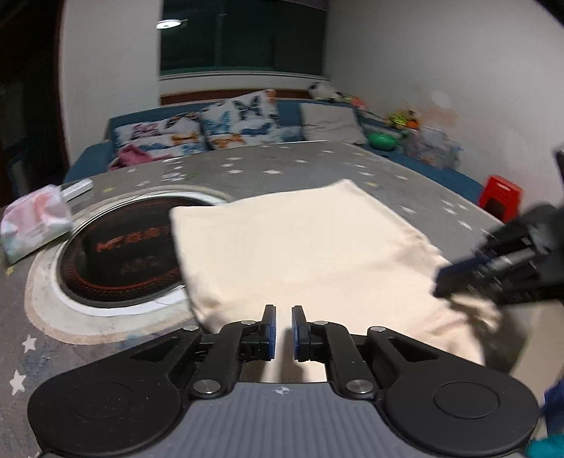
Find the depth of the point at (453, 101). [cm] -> 158.1 centimetres
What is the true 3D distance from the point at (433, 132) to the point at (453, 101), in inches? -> 15.5 inches
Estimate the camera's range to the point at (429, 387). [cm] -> 5.4 centimetres
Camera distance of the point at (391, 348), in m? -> 0.077 metres
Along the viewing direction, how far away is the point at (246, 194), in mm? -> 390 millimetres
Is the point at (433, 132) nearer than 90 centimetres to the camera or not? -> No
